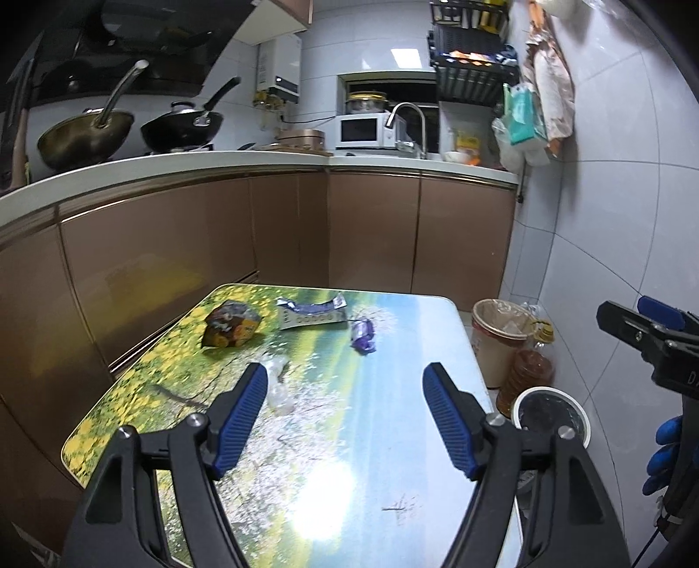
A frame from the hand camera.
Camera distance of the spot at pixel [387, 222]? ~1232 millimeters
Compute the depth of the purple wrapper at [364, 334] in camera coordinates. ~432 millimeters
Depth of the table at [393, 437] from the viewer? ~278 millimeters
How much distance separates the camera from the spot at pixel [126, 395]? ~293 millimeters
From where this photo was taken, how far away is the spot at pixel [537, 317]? ~895 millimeters
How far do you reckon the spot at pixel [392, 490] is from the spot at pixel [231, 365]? ~296 millimeters
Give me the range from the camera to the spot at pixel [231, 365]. ~385 millimeters
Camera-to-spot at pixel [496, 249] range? ~1097 millimeters
